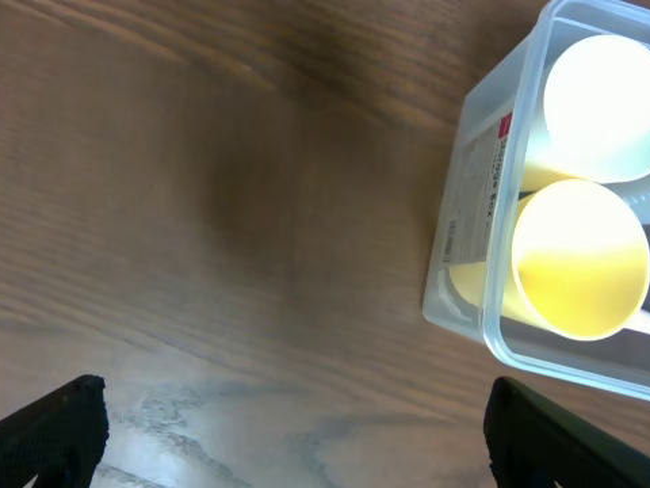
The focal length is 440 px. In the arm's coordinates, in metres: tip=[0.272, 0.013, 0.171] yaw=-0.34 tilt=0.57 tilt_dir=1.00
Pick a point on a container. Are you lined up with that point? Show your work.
Container: at (634, 365)
Where the gripper would land: (245, 327)
Offset right in the picture: about 0.275 m
Offset up in the picture: about -0.027 m
Picture right, in the arm's axes = (cos(yaw), sin(yaw)) = (cos(-0.34), sin(-0.34)) = (0.943, -0.333)
Picture up, in the arm's axes = (-sin(yaw), cos(yaw)) = (0.333, 0.943)
Move = offset right * picture right + offset up * picture up = 0.275 * (0.943, -0.333) + (-0.027) * (0.333, 0.943) = (0.250, -0.117) m
Goal = tip + move = (0.272, 0.013) + (0.250, -0.117) = (0.522, -0.104) m
Length of the move = sqrt(0.250^2 + (-0.117)^2) = 0.276 m
Lined up (within 0.02 m)? 0.276 >= 0.02, so no
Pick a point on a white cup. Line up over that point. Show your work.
White cup: at (607, 117)
Where the gripper would land: (245, 327)
Offset right in the picture: about 0.177 m
Offset up in the picture: about 0.114 m
Picture right, in the arm's axes = (cos(yaw), sin(yaw)) = (cos(-0.34), sin(-0.34)) = (0.943, -0.333)
Picture up, in the arm's axes = (-sin(yaw), cos(yaw)) = (0.333, 0.943)
Move = offset right * picture right + offset up * picture up = 0.177 * (0.943, -0.333) + 0.114 * (0.333, 0.943) = (0.205, 0.049) m
Goal = tip + move = (0.272, 0.013) + (0.205, 0.049) = (0.477, 0.062) m
Length of the move = sqrt(0.205^2 + 0.049^2) = 0.211 m
Lined up already (within 0.02 m)? 0.211 >= 0.02, so no
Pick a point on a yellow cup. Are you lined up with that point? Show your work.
Yellow cup: at (580, 259)
Where the gripper would land: (245, 327)
Offset right in the picture: about 0.179 m
Offset up in the picture: about 0.042 m
Picture right, in the arm's axes = (cos(yaw), sin(yaw)) = (cos(-0.34), sin(-0.34)) = (0.943, -0.333)
Picture up, in the arm's axes = (-sin(yaw), cos(yaw)) = (0.333, 0.943)
Move = offset right * picture right + offset up * picture up = 0.179 * (0.943, -0.333) + 0.042 * (0.333, 0.943) = (0.183, -0.020) m
Goal = tip + move = (0.272, 0.013) + (0.183, -0.020) = (0.455, -0.007) m
Length of the move = sqrt(0.183^2 + (-0.020)^2) = 0.184 m
Lined up (within 0.02 m)? 0.184 >= 0.02, so no
